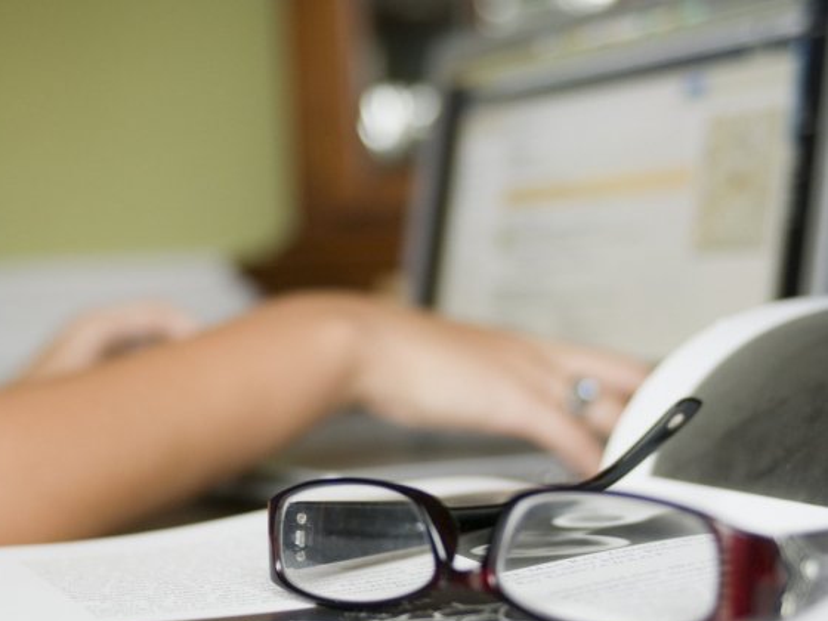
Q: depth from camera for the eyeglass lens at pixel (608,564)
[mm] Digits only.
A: 379
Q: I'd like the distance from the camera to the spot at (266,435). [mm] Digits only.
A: 556
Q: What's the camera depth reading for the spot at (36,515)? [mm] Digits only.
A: 492
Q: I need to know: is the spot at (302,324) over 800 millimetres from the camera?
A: No.
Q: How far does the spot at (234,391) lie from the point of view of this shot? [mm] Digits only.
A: 544
